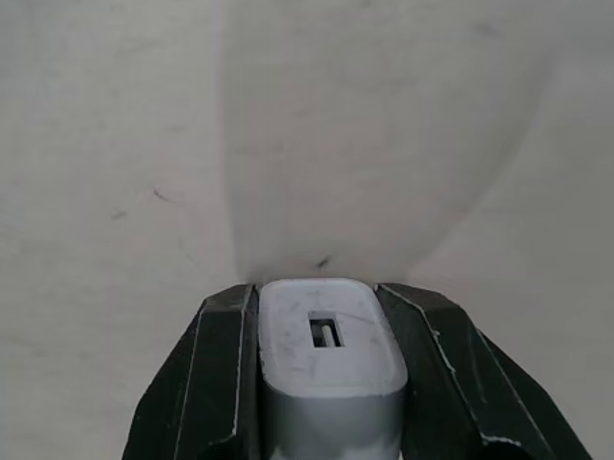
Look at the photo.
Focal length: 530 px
- Depth reading at the white charger located at (325, 358) in m? Number only.
= 0.081
- Quick one: depth of the spot at pixel (138, 201) in m? Number only.
= 0.098
- Determine whether the spot at pixel (513, 43) is located at a distance greater than 0.04 m from the camera. (Y/N)
= Y
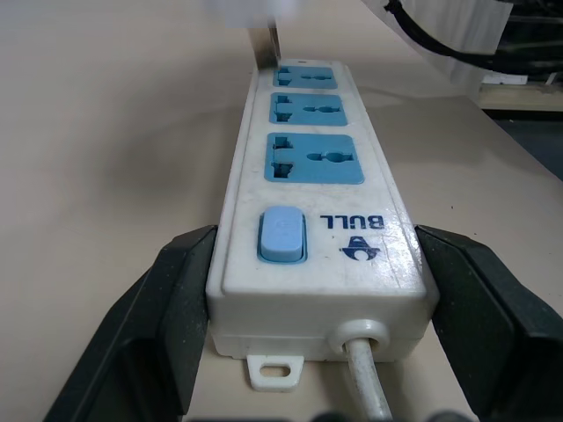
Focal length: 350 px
- Depth reading at the spot at pixel (285, 246) in m? Number only.
= 0.088
- Quick one: depth of the blue switch located at (283, 234) in m? Number only.
= 0.090
- Determine whether the spot at pixel (206, 257) is located at a distance greater than 0.061 m from the camera. (Y/N)
= Y
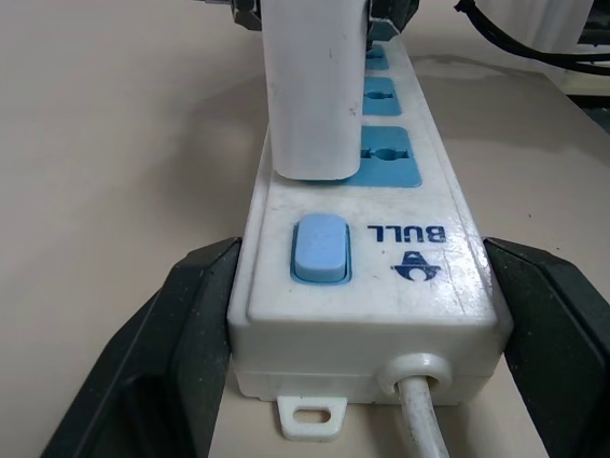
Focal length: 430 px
- Depth reading at the charger located at (310, 70) in m? Number only.
= 0.091
- Quick one: depth of the strip located at (359, 275) in m? Number only.
= 0.092
- Determine whether the spot at pixel (191, 424) is located at a distance greater than 0.045 m from the camera. (Y/N)
= Y
